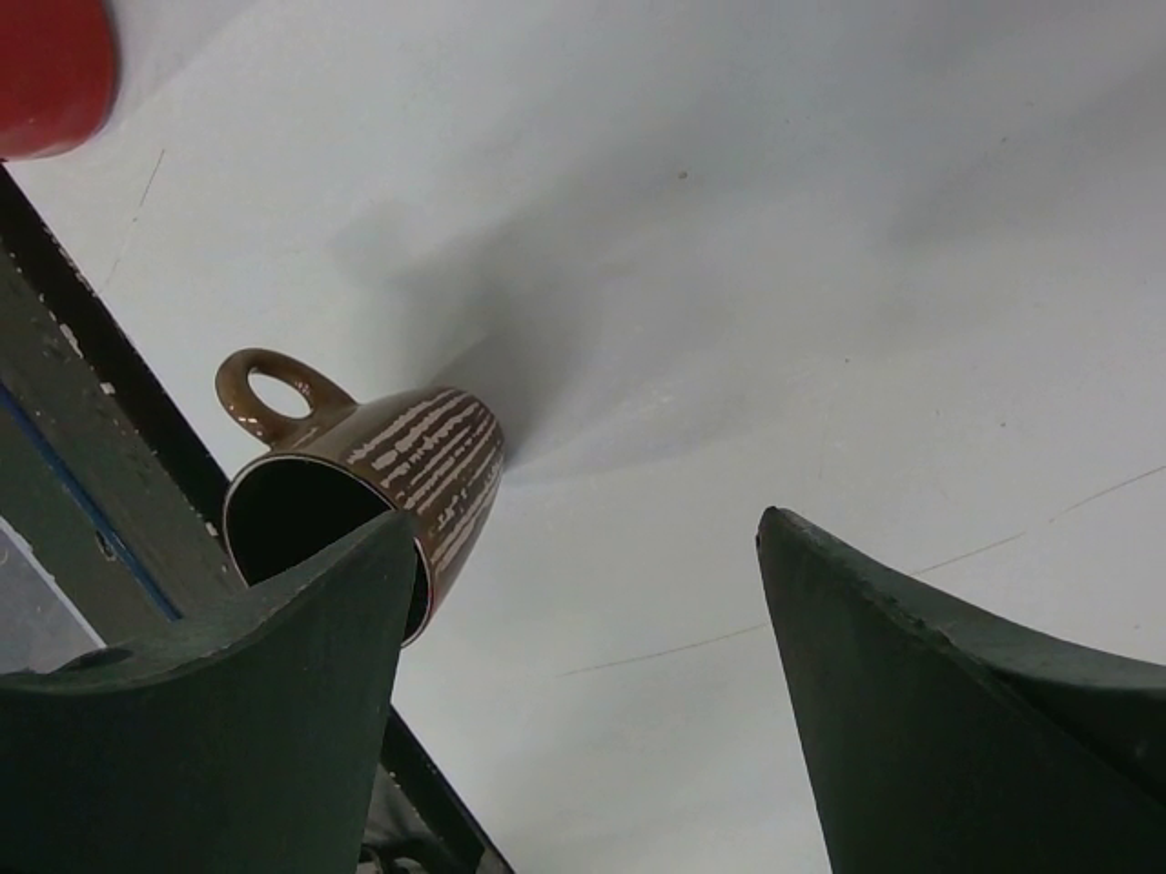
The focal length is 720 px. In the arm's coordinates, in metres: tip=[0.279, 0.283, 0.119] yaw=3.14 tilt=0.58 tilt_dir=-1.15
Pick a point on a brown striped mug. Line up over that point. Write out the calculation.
Brown striped mug: pixel (419, 454)
Where the gripper would land: (669, 386)
Offset right in the picture ≈ -0.062 m
Offset up in the picture ≈ -0.007 m
Picture right, in the arm's axes = (cos(yaw), sin(yaw)) = (cos(3.14), sin(3.14)) = (-1.000, 0.002)
Picture up, in the arm's axes = (-sin(yaw), cos(yaw)) = (-0.002, -1.000)
Move = offset right × picture right + offset up × picture up = -0.062 × (-1.000, 0.002) + (-0.007) × (-0.002, -1.000) = (0.062, 0.007) m
New position = tip + move = (0.279, 0.283) + (0.062, 0.007) = (0.341, 0.290) m
Distance to move = √(0.062² + 0.007²) = 0.062 m
Already lined up (within 0.02 m)? 0.062 ≥ 0.02, so no
